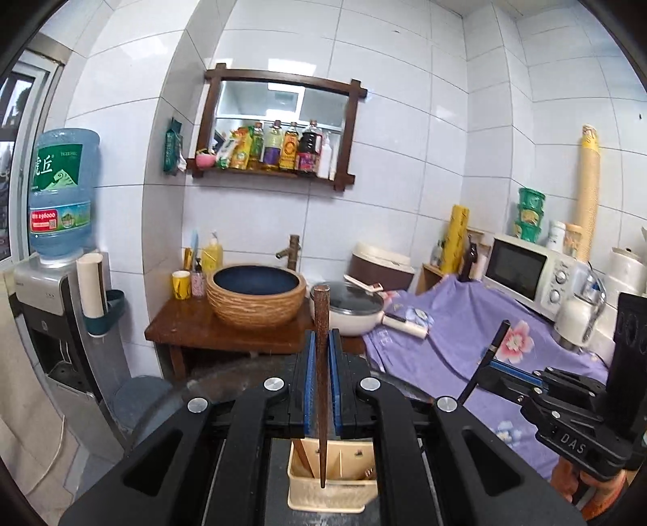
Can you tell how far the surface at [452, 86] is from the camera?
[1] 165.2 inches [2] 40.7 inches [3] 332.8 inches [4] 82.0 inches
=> [2]
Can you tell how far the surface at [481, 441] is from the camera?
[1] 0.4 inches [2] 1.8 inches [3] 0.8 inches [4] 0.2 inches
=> [2]
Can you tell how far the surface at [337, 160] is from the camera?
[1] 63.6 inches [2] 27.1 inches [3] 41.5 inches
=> [3]
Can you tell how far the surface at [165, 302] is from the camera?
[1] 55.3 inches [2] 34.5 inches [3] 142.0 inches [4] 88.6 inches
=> [2]
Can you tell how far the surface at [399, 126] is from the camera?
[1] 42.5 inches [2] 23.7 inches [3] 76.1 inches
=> [1]
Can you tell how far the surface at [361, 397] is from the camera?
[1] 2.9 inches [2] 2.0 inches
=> [1]
